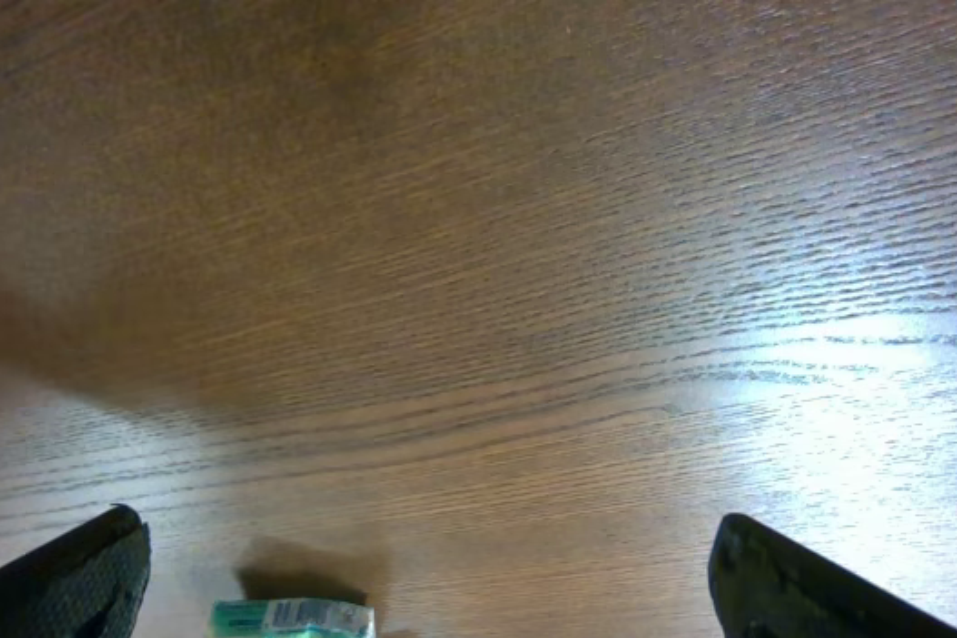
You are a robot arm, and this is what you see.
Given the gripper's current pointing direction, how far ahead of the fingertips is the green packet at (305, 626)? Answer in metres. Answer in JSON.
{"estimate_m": 0.103}
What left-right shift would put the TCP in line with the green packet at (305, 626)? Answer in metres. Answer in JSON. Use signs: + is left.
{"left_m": 0.052}
